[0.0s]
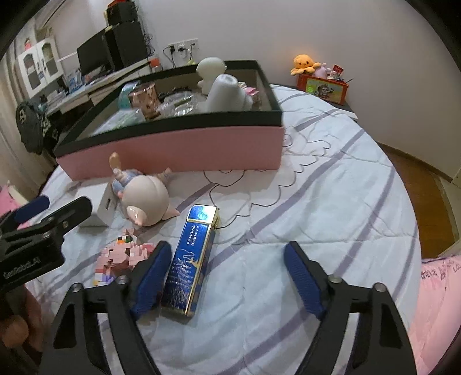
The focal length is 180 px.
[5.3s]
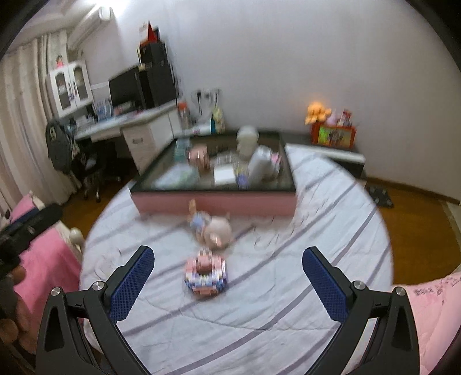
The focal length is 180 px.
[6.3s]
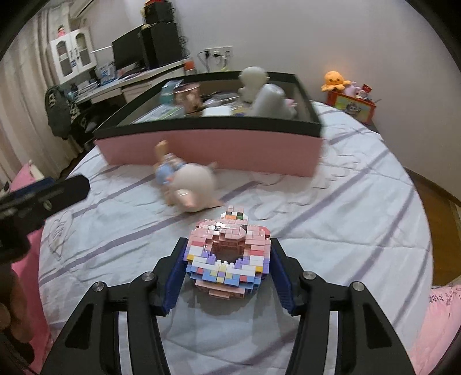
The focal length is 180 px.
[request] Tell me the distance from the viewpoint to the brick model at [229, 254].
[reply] About 11 centimetres from the camera.
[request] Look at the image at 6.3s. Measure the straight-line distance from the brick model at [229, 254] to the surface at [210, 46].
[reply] Looks like 153 centimetres.
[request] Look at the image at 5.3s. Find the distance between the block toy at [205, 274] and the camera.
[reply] I'd estimate 20 centimetres.
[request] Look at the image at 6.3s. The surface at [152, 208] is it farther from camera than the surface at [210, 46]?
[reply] no
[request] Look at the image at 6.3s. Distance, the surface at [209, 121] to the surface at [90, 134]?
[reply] Straight line: 187 centimetres.
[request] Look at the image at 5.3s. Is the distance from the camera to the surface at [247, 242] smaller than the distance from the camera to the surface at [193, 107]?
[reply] yes
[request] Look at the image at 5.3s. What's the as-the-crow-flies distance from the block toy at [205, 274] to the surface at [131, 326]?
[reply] Roughly 12 centimetres.
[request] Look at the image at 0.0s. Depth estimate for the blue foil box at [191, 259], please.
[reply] Close to 11 centimetres.
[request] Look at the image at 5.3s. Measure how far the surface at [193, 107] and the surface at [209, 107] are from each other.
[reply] roughly 15 centimetres
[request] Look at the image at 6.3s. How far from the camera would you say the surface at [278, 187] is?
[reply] The surface at [278, 187] sits about 16 centimetres away.
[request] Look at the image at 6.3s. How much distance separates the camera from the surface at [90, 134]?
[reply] Approximately 131 centimetres.
